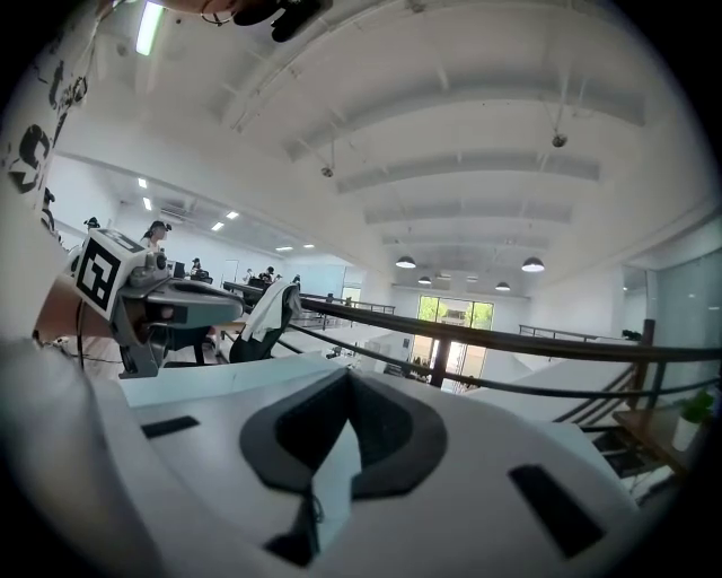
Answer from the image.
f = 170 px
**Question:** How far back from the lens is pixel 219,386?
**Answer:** 38.4 centimeters

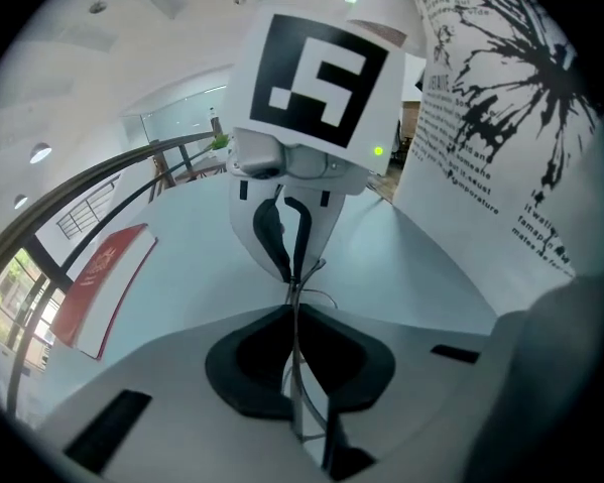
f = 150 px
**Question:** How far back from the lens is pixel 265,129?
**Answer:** 6.5 centimeters

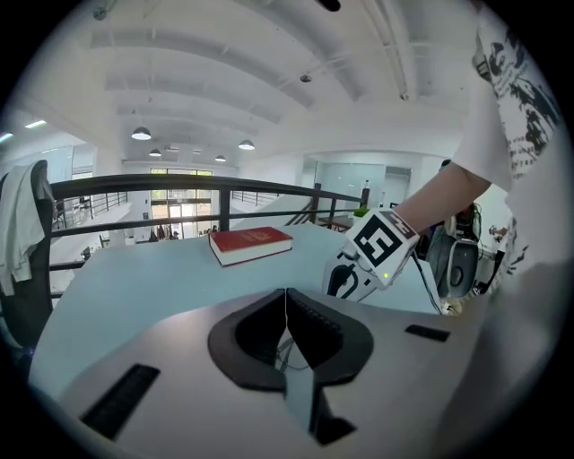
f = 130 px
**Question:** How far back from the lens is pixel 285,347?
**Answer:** 16.6 centimeters

